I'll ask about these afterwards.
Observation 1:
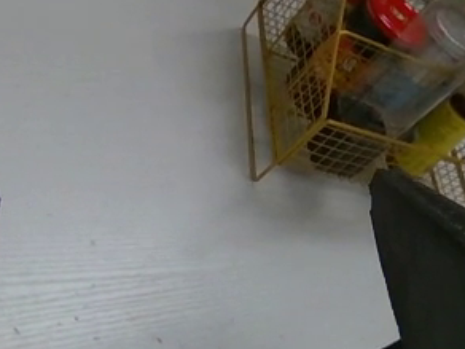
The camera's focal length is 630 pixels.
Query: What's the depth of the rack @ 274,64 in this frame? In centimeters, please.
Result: 69.8 centimeters
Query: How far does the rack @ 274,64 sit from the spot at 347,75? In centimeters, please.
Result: 12.8 centimeters
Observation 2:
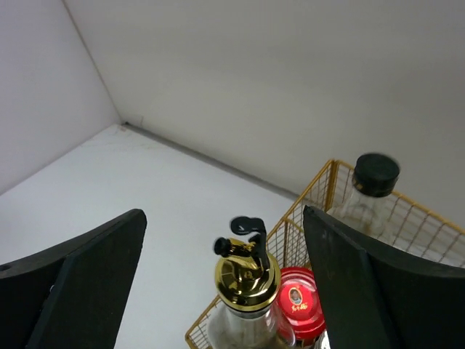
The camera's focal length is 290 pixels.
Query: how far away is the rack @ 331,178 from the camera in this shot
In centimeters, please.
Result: 31.7 centimeters
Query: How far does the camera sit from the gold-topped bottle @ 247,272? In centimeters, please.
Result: 14.6 centimeters
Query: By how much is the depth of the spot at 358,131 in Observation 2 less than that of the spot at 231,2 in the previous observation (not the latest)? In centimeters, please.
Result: 30.3 centimeters
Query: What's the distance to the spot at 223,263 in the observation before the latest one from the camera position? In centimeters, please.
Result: 54.5 centimeters
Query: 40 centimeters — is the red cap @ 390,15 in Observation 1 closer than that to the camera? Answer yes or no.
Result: no
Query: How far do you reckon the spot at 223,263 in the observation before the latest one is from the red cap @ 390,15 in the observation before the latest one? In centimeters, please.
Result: 26.4 centimeters
